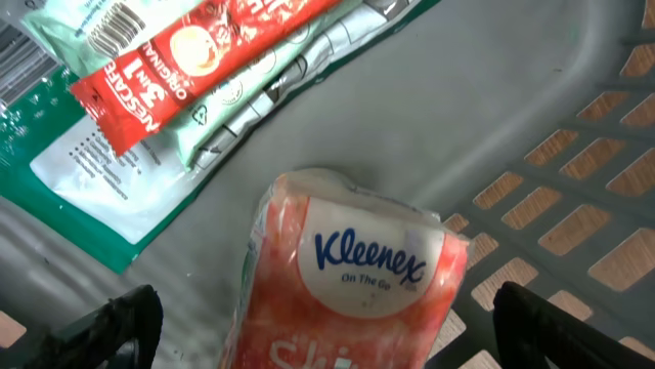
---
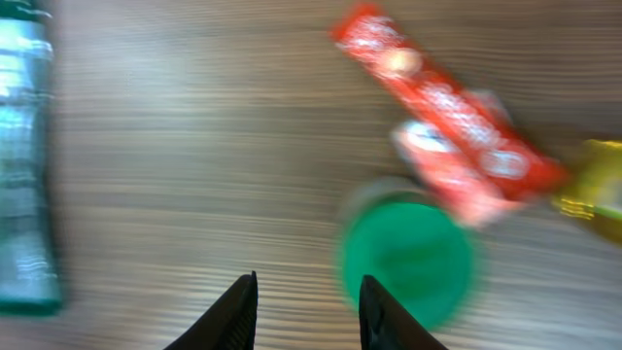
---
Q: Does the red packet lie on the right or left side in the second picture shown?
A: Right
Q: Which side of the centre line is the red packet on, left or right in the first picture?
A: Left
